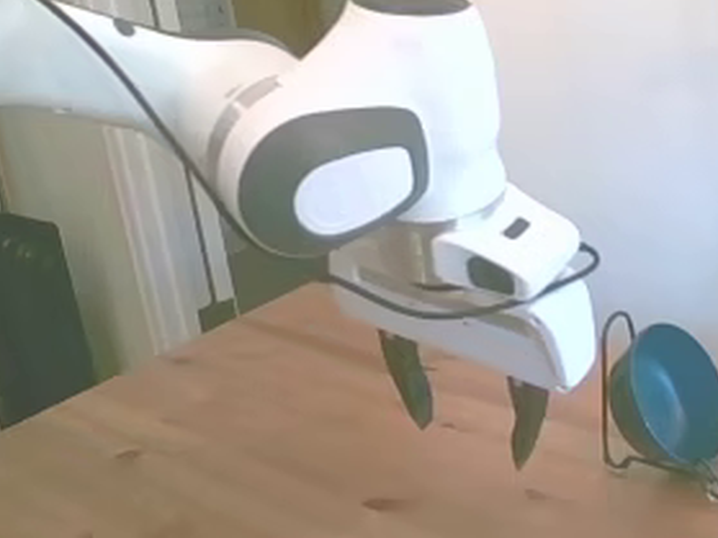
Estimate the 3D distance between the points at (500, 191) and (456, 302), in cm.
8.6
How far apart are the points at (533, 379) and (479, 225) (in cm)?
12.0
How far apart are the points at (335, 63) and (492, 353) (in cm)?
22.8
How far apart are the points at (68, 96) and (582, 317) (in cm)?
33.2
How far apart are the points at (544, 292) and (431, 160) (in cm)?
10.9
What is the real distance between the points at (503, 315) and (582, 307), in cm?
5.1
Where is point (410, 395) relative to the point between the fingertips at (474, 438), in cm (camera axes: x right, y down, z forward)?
-4.8, -3.2, 0.1
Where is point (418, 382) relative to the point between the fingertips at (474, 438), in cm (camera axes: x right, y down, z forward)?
-4.2, -4.3, -0.4
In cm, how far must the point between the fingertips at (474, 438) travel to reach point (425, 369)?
6.3
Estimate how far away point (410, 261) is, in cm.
63.0
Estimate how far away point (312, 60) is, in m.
0.563
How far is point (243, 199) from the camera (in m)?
0.539
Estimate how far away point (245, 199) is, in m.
0.539
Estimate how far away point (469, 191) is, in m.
0.610
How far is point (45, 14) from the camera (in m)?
0.542
